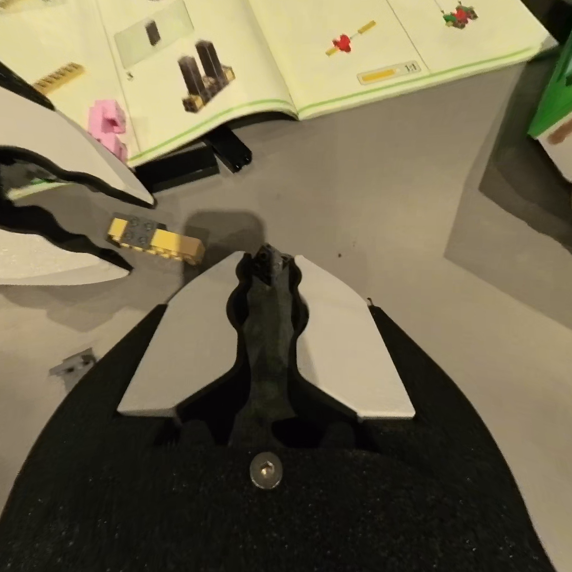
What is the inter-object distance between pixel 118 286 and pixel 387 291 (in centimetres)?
15.5

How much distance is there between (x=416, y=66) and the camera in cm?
20.1

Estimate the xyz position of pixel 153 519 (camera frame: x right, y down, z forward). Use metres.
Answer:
(-0.021, 0.037, 0.044)

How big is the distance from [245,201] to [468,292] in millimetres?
144

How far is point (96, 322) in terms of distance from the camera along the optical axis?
0.148 meters

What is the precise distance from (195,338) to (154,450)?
0.032 meters

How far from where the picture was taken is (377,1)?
0.692ft

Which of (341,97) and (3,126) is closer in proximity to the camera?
(3,126)

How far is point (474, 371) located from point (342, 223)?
0.363 ft

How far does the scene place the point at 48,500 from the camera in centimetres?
4.7

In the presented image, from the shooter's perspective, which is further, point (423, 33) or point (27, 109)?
point (423, 33)

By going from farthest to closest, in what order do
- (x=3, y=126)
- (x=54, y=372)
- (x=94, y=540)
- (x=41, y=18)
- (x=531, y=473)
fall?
(x=41, y=18), (x=531, y=473), (x=54, y=372), (x=3, y=126), (x=94, y=540)

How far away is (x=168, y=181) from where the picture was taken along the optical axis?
16.1 cm

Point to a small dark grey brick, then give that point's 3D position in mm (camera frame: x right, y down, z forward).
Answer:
[269,262], at (-9, -12, 139)

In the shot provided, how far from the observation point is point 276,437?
0.145 m

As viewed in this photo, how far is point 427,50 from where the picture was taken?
0.672 feet

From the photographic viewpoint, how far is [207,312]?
89 millimetres

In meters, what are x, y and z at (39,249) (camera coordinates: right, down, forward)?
(-0.110, -0.016, 0.117)

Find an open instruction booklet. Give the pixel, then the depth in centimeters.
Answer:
[260, 36], 18.9 centimeters
